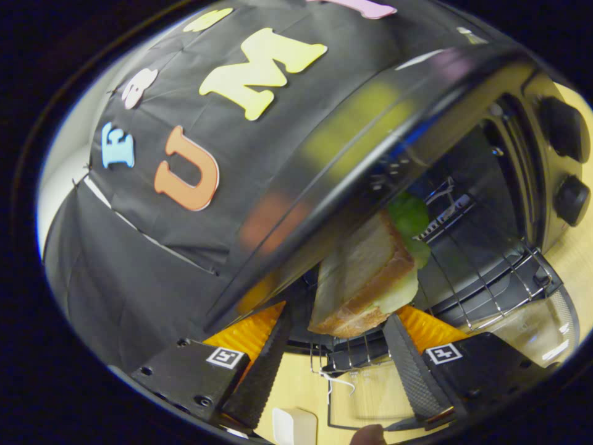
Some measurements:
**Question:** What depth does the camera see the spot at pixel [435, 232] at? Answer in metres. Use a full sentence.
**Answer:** The range from the camera to the spot at pixel [435, 232] is 0.161m.

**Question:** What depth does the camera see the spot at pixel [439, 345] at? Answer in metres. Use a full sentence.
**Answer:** The range from the camera to the spot at pixel [439, 345] is 0.057m.

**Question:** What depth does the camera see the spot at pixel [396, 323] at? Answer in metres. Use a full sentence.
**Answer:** The range from the camera to the spot at pixel [396, 323] is 0.089m.

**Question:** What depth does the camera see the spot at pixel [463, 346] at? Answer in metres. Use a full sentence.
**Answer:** The range from the camera to the spot at pixel [463, 346] is 0.046m.

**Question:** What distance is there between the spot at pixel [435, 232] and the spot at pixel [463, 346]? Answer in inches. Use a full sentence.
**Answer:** The 3D distance between the spot at pixel [435, 232] and the spot at pixel [463, 346] comes to 5.6in.

